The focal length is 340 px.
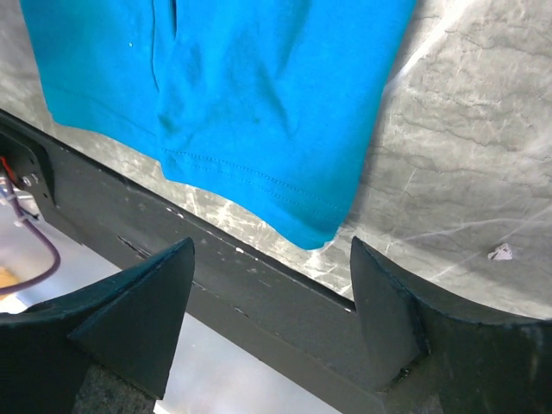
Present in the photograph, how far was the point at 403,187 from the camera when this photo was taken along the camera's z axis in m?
0.145

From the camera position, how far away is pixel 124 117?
0.208 meters

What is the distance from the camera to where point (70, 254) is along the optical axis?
15.87 inches

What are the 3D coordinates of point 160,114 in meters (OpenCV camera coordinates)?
(-0.062, -0.046, 0.172)

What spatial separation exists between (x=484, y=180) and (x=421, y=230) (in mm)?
35

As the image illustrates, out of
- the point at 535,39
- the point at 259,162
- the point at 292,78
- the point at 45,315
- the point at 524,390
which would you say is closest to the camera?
the point at 524,390

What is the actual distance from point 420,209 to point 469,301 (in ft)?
0.228

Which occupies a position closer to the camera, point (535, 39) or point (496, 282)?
point (535, 39)

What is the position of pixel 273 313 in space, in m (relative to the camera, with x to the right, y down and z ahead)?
(-0.006, 0.077, 0.242)

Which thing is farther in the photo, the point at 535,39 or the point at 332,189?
the point at 332,189

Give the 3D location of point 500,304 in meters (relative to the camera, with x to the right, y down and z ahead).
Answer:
(0.097, 0.044, 0.149)

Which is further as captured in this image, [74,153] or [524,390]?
[74,153]

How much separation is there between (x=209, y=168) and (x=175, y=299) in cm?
8.6

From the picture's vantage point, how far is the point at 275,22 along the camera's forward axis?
0.426 feet

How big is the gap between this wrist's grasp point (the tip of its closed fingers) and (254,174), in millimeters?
45

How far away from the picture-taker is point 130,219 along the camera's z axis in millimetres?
281

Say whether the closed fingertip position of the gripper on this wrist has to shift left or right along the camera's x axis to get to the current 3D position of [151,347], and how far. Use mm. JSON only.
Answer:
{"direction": "left", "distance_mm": 34}

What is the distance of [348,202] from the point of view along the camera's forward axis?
0.522 ft

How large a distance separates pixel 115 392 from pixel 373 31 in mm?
132

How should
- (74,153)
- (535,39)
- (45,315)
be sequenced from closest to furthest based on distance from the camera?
1. (45,315)
2. (535,39)
3. (74,153)

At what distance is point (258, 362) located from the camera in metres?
0.293

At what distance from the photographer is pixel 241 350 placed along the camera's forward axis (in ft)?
0.974

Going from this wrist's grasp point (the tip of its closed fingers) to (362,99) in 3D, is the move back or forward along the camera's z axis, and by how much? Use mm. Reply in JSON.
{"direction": "back", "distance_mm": 18}

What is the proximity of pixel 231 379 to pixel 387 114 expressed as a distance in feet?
1.024

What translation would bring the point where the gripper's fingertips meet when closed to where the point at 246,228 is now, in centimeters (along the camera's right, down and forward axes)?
(-1.8, -0.4, 6.5)

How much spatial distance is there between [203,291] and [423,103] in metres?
0.218

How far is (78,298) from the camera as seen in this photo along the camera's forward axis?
8.2 centimetres
